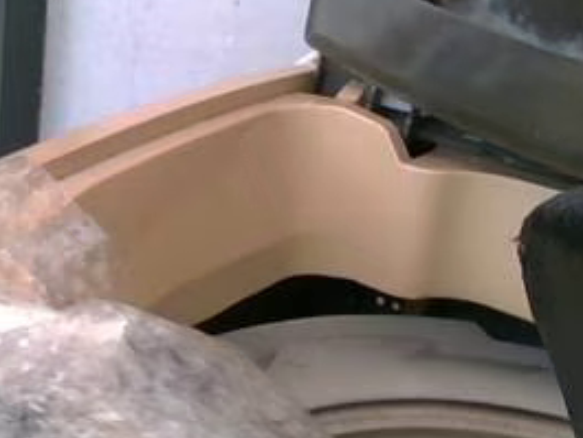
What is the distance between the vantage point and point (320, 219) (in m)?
0.464

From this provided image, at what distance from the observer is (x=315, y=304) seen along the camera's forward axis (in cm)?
49.1

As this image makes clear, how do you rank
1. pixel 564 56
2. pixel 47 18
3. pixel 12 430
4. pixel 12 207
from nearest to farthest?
pixel 12 430, pixel 12 207, pixel 564 56, pixel 47 18

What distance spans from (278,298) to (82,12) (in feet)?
1.208

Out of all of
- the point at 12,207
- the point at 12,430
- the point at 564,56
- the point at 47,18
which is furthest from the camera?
the point at 47,18

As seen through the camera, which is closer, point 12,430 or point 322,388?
point 12,430

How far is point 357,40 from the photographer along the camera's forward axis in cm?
45.4

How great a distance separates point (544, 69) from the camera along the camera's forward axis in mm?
418

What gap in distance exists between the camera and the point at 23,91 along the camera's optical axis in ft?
2.541

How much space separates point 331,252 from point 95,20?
1.207 ft

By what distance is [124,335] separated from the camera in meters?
0.185

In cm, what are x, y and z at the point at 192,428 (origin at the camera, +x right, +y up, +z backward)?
(-1.9, -3.9, -16.8)

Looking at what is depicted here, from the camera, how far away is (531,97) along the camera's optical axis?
0.420 meters

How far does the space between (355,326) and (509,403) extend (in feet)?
0.267

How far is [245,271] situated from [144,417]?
0.296 metres

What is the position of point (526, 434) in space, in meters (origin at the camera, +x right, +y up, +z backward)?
(0.111, -0.103, -0.453)

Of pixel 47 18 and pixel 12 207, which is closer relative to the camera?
pixel 12 207

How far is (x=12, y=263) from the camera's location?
0.275m

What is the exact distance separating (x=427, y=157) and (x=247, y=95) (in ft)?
0.317

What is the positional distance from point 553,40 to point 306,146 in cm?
12.6

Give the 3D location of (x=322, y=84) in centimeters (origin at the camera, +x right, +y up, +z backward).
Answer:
(1.6, 7.4, -48.8)

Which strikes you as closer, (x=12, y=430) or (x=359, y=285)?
(x=12, y=430)

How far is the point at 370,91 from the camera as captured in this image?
1.518 ft
